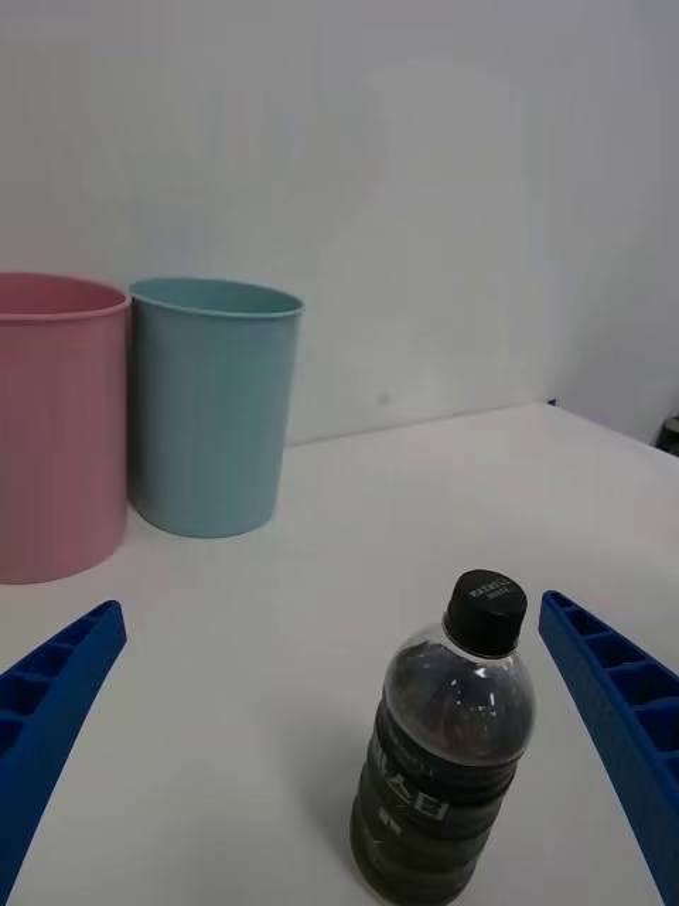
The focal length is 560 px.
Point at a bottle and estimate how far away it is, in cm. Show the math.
Position in the image: (444, 750)
Edges: (375, 720), (520, 757)
Apparent span = sqrt((520 - 375)**2 + (757 - 720)**2) = 150 px
True span ~ 6.6 cm
Distance = focal length * true span / apparent span = 560 * 6.6 / 150 = 24.6 cm
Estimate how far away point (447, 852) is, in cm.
25.4
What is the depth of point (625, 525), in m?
0.68
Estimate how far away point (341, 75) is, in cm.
57.2
